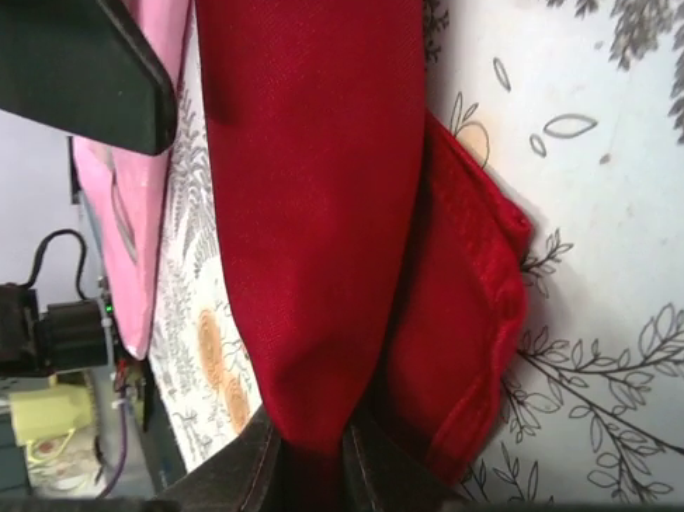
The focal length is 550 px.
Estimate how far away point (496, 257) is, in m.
0.10
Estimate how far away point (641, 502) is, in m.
0.08
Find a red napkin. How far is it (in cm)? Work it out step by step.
Pixel: (371, 246)
Edge pixels: (239, 329), (522, 292)
Size in pixels = √((522 - 239)² + (329 - 292)²) = 285 px
Real size ≈ 5.5 cm
Depth = focal length · real size / size in pixels = 550 · 5.5 / 285 = 10.6 cm
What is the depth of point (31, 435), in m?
0.83
